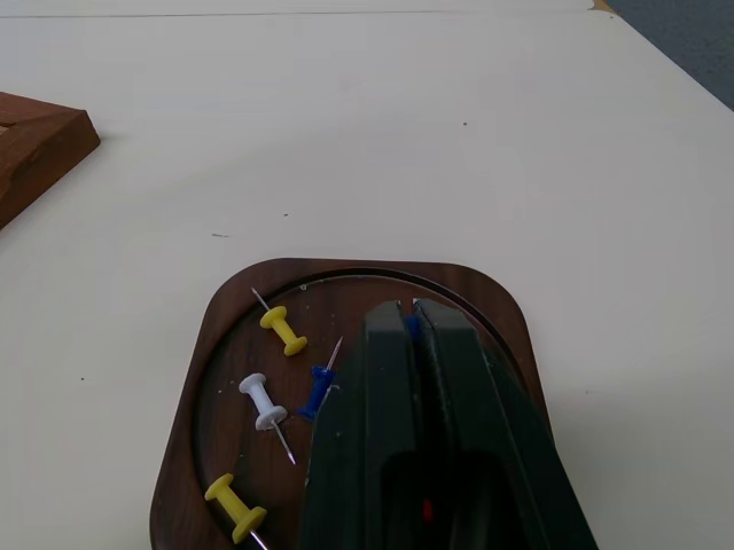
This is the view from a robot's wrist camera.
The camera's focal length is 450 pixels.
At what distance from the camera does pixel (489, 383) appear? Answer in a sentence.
The depth is 7 cm.
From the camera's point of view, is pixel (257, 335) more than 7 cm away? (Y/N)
Y.
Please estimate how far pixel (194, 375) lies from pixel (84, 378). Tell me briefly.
About 4 cm apart.
